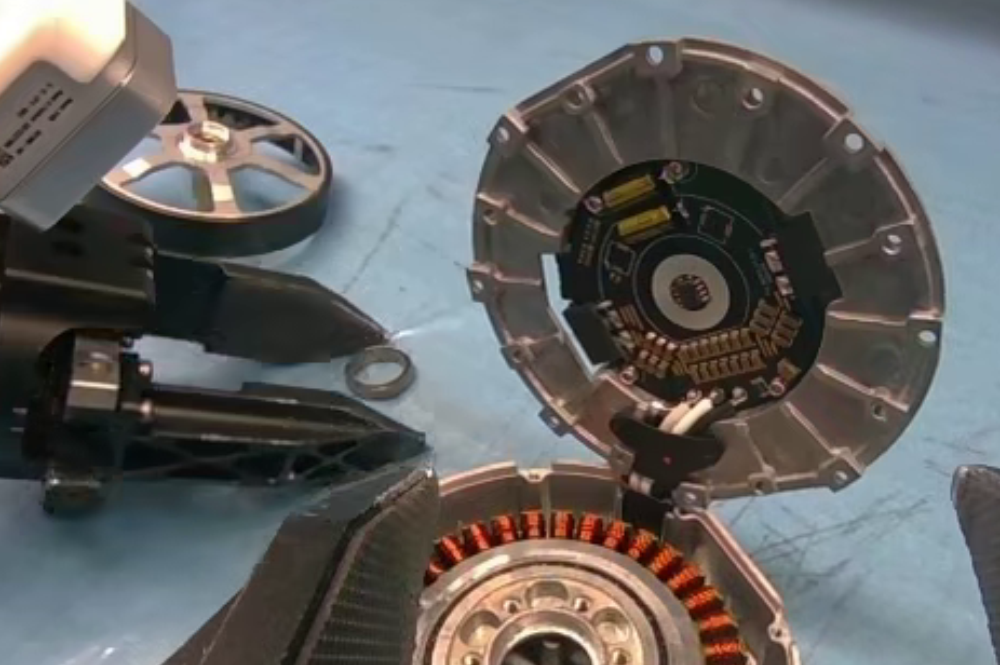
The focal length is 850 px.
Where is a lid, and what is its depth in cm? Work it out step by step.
Position in the image: (733, 247)
Endpoints: (596, 63), (822, 484)
Apparent span = sqrt((822 - 596)^2 + (484 - 63)^2) = 478 px
True span ≈ 9.0 cm
Depth = focal length * true span / apparent span = 850 * 9.0 / 478 = 16.0 cm
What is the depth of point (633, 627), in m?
0.170
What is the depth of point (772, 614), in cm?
17.1
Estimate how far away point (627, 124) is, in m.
0.149
